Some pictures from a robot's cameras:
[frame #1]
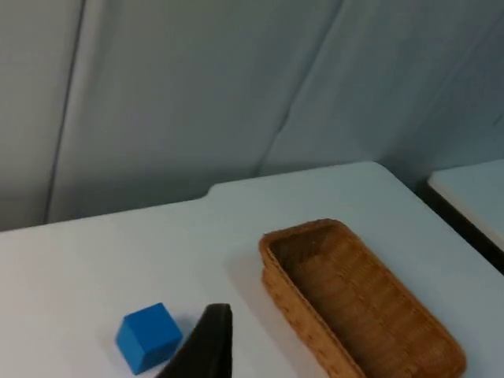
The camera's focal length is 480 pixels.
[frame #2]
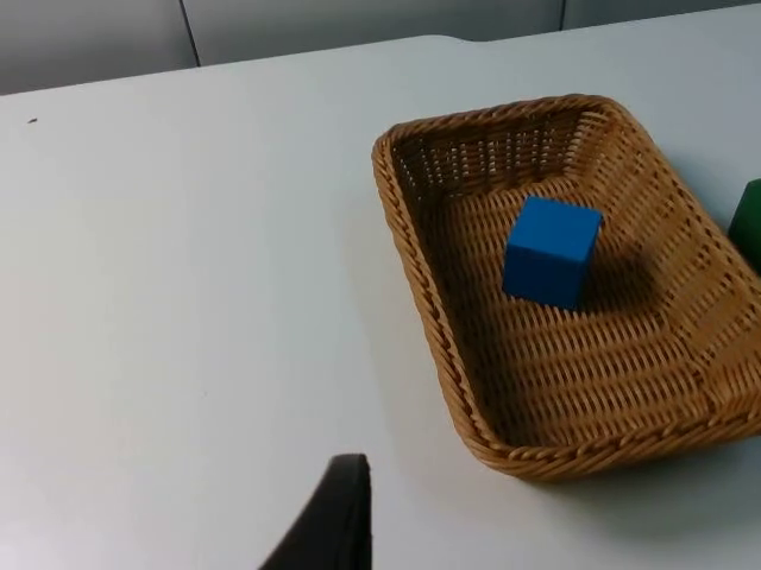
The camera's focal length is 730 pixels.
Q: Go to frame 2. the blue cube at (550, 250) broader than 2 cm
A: yes
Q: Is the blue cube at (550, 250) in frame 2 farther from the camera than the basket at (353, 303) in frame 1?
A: no
